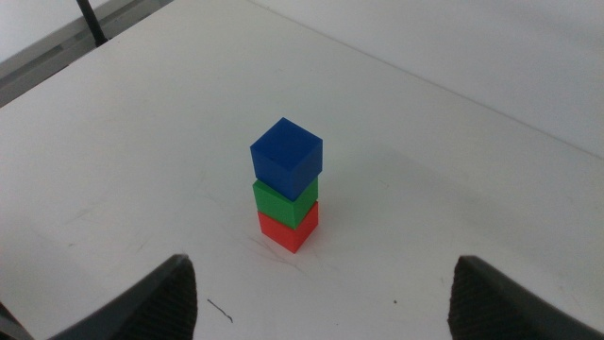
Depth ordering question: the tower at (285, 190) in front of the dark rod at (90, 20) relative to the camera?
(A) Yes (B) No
(A)
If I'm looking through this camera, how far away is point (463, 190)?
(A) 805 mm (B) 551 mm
(B)
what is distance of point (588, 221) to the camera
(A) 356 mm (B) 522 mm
(B)
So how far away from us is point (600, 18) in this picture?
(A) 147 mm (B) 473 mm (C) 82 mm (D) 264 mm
(B)
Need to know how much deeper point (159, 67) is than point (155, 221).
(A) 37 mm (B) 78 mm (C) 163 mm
(C)
